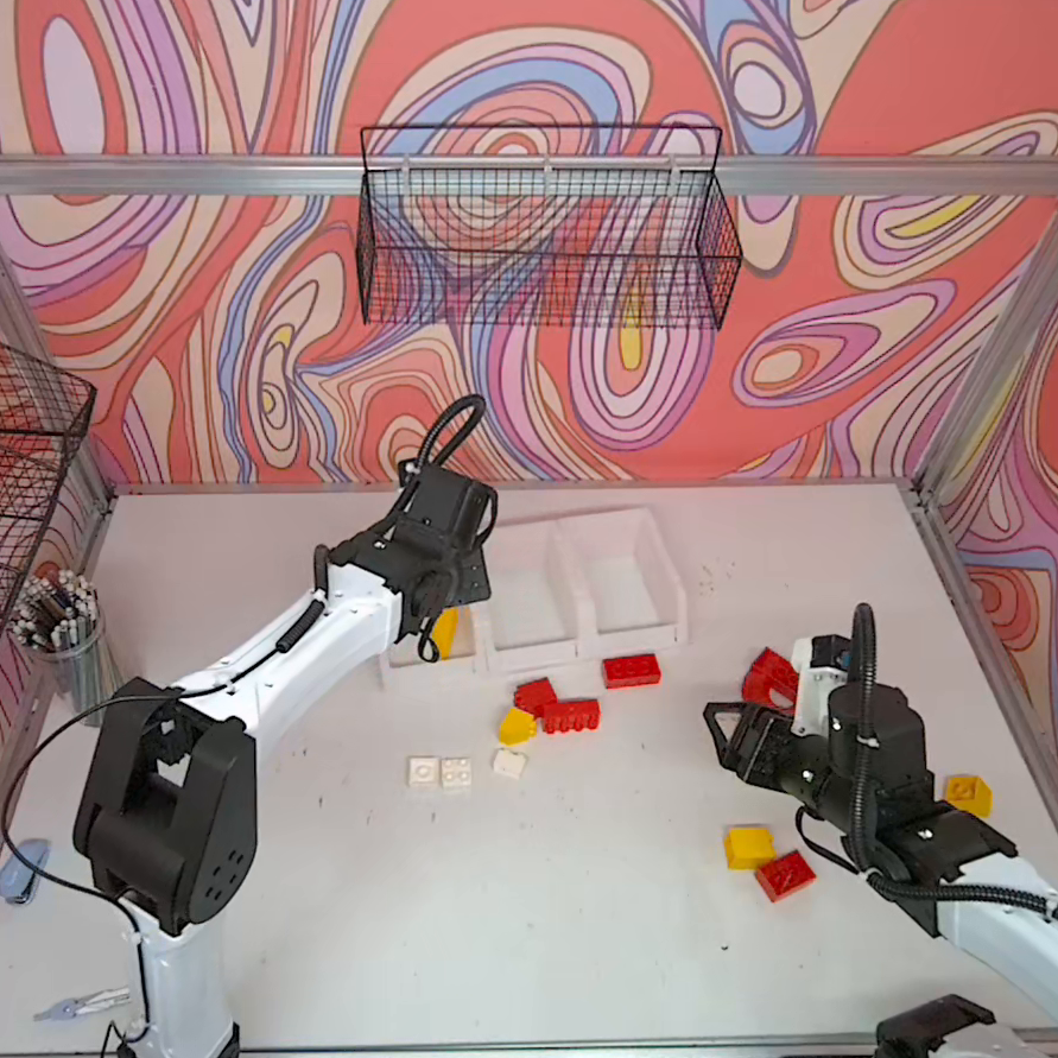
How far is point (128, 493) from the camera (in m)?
1.270
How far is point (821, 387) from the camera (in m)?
1.173
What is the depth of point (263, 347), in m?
1.121
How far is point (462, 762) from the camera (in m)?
0.952
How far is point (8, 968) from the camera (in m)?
0.826
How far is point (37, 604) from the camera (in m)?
0.876
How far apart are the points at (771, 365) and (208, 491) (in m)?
0.810
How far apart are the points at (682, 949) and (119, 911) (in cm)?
54.6
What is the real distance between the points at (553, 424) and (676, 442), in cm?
17.9
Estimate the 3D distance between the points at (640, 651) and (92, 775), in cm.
67.7
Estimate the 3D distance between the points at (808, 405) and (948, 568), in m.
0.302
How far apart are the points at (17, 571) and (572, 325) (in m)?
0.707
